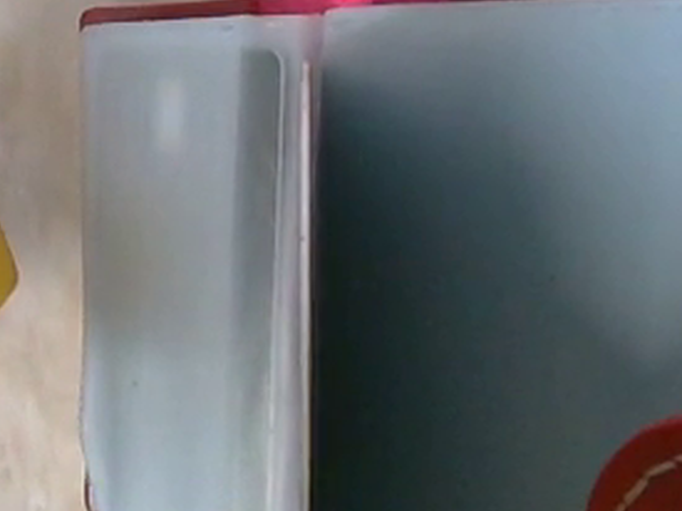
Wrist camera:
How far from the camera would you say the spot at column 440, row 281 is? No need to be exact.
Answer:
Roughly 0.11 m
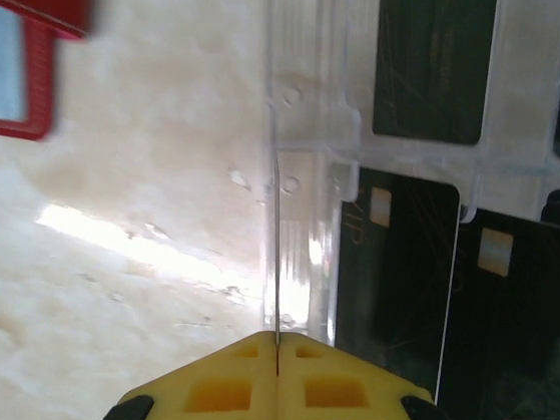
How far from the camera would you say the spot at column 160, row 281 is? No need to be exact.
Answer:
Roughly 0.18 m
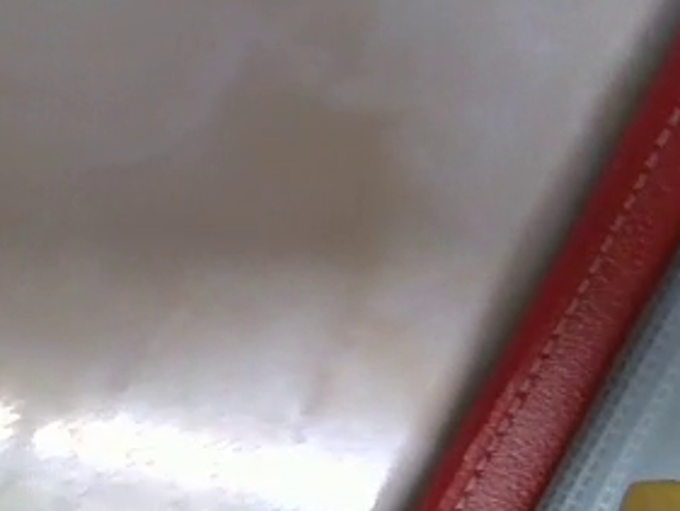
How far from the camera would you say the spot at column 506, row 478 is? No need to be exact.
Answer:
Roughly 0.13 m
